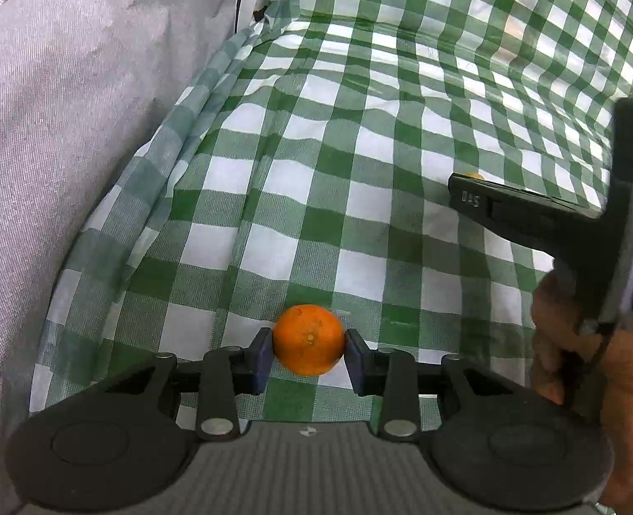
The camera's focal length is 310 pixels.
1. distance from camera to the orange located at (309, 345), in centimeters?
around 13.9cm
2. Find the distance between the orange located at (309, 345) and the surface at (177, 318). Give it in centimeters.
around 8.5cm
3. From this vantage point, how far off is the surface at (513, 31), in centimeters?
around 29.7cm
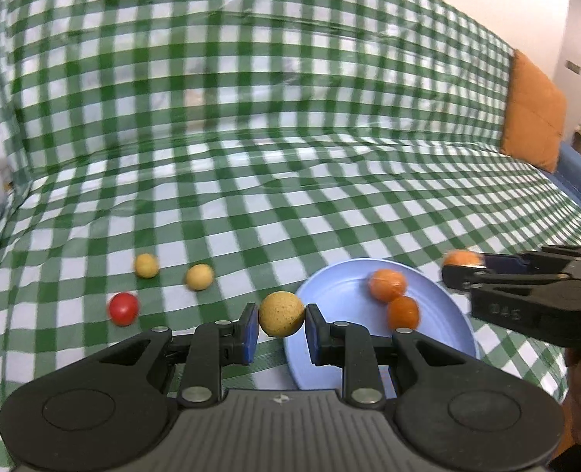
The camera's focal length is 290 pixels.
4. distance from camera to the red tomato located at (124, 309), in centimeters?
around 22.7cm
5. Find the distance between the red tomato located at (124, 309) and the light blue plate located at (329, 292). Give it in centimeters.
around 20.4cm
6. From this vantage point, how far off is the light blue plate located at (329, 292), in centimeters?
around 29.4cm
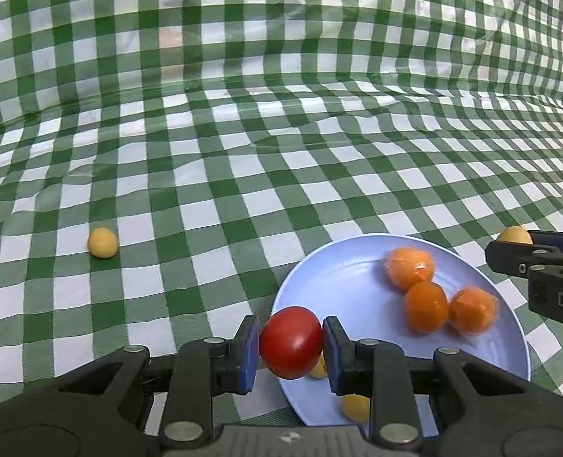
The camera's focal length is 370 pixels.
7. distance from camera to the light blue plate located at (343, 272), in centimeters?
around 29.3cm
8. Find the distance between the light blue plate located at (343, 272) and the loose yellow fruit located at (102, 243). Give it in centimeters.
around 20.2cm
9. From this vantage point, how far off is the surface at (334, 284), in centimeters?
around 28.6cm
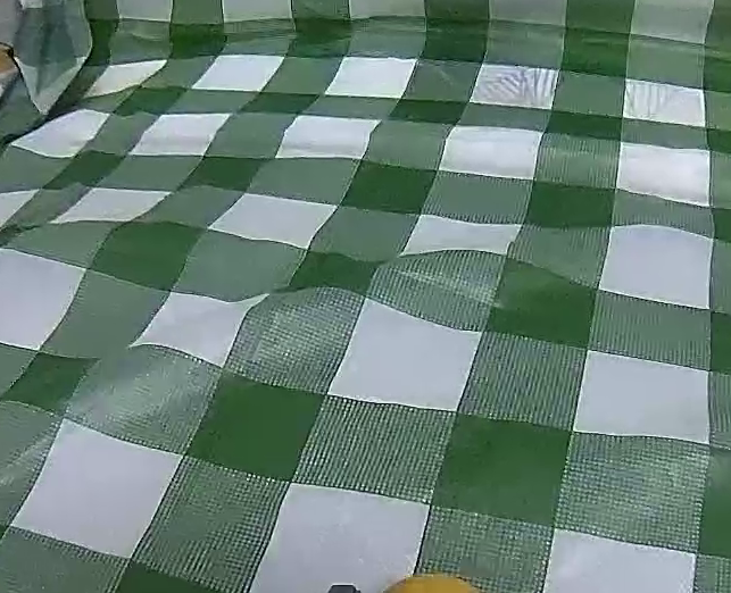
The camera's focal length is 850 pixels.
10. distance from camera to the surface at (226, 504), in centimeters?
around 19.0cm
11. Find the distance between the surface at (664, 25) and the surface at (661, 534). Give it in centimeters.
around 24.4cm
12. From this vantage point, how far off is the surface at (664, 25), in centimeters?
around 33.9cm
